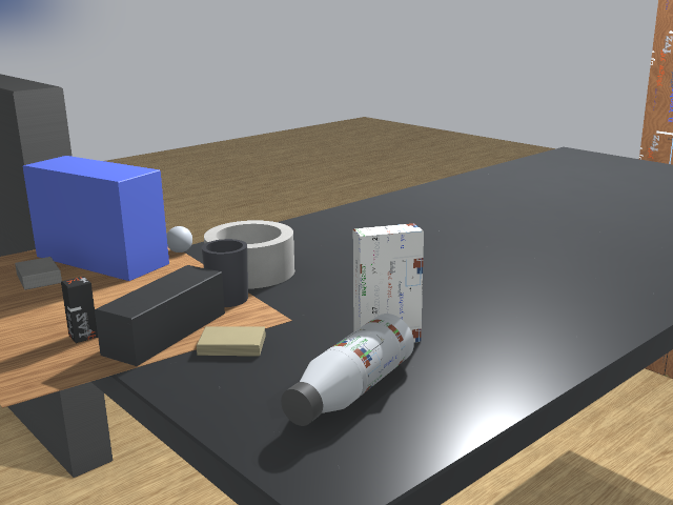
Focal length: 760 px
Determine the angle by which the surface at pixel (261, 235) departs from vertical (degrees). 0
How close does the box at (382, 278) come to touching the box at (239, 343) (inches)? 3.4
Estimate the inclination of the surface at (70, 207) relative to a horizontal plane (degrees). 90
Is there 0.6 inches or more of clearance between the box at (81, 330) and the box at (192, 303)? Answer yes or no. yes
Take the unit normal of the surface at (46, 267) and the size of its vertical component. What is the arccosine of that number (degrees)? 2
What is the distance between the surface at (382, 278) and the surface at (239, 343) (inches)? 5.7
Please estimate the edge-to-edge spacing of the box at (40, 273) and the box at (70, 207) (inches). 0.7
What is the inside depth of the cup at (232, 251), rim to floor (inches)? 2.2
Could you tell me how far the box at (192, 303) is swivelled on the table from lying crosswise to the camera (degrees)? 61
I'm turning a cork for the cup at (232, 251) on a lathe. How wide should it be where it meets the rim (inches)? 1.5
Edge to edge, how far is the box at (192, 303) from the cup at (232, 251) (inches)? 0.4
